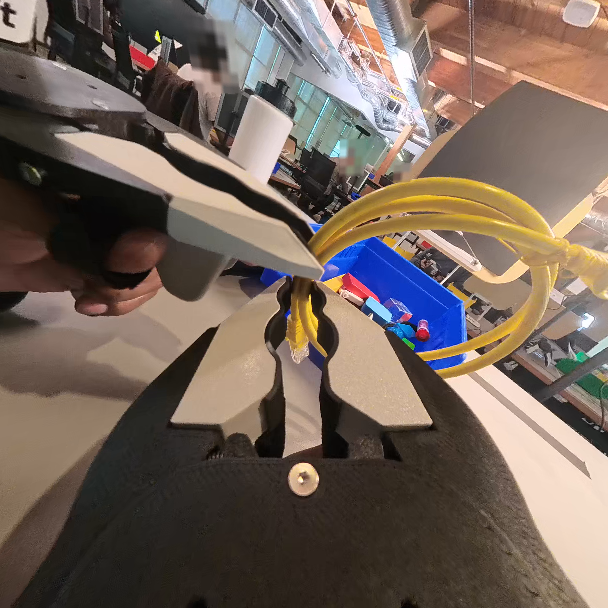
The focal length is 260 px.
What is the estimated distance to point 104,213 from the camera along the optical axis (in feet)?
0.305

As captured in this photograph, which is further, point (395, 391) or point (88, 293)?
point (88, 293)

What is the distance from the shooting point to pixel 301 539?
4.3 centimetres

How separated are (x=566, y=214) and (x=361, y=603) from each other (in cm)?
69.8

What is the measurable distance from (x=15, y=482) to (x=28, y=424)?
0.087ft

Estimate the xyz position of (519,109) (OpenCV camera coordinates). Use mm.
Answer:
(480, -433, 568)

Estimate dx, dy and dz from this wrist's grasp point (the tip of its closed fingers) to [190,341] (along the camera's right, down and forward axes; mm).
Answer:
(-95, 46, 62)

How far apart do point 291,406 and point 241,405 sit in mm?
161

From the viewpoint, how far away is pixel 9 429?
122 mm

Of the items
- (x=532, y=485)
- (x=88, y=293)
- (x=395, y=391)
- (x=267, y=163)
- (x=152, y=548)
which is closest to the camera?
(x=152, y=548)

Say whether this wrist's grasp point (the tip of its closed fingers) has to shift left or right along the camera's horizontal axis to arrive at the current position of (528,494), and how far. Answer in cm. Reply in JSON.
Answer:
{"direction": "right", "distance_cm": 25.7}

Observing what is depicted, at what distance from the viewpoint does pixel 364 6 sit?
4.096 metres

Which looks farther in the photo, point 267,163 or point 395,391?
point 267,163

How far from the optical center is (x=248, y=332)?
0.093 m

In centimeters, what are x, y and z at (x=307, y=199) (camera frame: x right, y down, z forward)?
(6.4, -183.6, 450.2)

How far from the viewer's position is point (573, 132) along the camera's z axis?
522 mm

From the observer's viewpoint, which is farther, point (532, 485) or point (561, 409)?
point (561, 409)

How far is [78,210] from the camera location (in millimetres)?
97

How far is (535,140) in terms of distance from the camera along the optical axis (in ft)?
1.767

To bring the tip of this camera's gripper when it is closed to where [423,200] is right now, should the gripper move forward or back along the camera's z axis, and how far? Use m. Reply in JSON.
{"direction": "back", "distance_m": 0.051}

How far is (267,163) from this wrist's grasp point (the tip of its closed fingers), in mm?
337

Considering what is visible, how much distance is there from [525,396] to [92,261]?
0.758m

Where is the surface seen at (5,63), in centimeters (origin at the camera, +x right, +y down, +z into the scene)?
(-11.3, -9.1, 9.7)

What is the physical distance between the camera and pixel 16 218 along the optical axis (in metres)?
0.104

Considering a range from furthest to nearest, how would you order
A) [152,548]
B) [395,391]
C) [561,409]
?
[561,409] > [395,391] > [152,548]

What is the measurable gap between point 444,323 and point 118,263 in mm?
415

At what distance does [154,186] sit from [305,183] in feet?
14.743
